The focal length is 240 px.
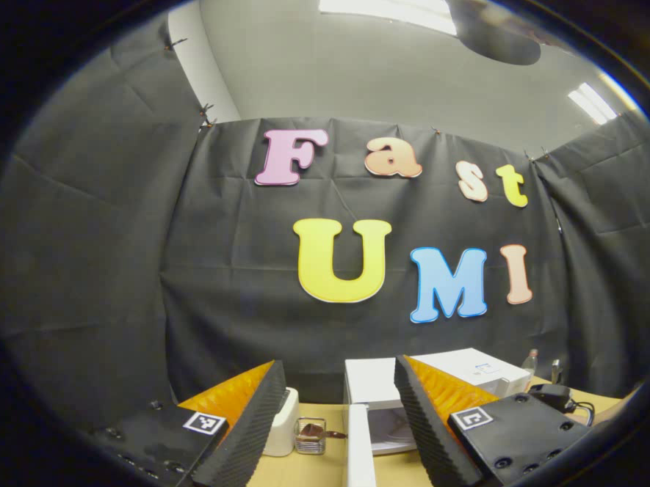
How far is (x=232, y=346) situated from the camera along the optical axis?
0.719 metres

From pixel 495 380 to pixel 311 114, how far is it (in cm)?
286.3

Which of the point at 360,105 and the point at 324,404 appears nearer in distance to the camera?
the point at 324,404

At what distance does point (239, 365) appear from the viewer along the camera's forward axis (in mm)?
708

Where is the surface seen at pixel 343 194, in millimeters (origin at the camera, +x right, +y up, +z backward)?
(74, 228, -942)

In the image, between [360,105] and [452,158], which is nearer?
[452,158]

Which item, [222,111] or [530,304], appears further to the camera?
[222,111]

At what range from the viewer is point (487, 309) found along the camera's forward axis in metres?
0.795

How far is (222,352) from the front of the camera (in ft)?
2.340

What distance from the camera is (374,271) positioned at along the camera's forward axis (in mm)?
826

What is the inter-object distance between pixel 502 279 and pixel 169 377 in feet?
5.041

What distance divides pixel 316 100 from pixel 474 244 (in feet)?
7.379

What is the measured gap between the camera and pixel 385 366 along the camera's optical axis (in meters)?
0.555

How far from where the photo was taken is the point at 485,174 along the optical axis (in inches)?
39.21

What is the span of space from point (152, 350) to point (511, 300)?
4.901 ft

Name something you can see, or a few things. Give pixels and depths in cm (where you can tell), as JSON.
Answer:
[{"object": "white container", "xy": [283, 427], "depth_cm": 36.2}, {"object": "open microwave door", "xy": [360, 457]}]

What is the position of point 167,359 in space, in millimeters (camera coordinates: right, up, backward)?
(-643, -516, -674)

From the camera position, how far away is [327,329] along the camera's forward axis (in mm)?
759
